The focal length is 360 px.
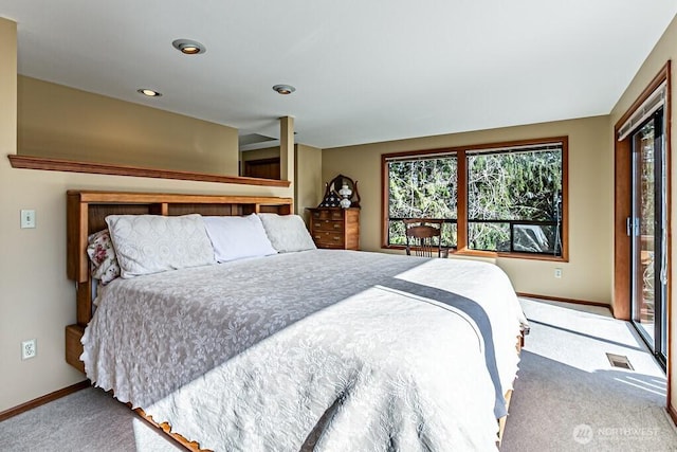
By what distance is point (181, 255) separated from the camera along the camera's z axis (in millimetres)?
2480

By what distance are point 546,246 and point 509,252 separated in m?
0.45

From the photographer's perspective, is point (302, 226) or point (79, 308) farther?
point (302, 226)

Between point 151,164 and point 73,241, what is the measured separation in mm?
1686

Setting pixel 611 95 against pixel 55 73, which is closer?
pixel 55 73

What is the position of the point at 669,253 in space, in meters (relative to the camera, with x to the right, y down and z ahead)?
(1.98, 0.16, 2.15)

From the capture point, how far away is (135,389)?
1.90 meters

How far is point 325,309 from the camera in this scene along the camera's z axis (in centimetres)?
153

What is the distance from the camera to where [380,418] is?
108 cm

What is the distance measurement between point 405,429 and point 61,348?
244 centimetres

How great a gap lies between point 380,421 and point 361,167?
5.27 m

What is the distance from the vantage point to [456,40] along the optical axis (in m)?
2.33

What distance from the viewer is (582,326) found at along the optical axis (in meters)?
3.52

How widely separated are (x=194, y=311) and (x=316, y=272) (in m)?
0.85

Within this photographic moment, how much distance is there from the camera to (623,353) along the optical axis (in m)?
2.90

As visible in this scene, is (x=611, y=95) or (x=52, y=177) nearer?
(x=52, y=177)

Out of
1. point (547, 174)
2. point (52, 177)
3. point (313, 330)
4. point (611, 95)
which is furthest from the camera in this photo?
point (547, 174)

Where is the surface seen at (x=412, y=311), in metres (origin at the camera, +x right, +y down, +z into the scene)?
(0.30, 0.35, 1.49)

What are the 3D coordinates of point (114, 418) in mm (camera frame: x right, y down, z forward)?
(-1277, 1099, 2051)

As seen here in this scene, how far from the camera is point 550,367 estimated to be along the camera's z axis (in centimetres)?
265

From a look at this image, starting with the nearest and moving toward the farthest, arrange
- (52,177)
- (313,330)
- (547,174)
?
(313,330) < (52,177) < (547,174)

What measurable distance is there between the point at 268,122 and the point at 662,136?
3719 millimetres

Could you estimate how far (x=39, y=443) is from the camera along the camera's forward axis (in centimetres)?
185
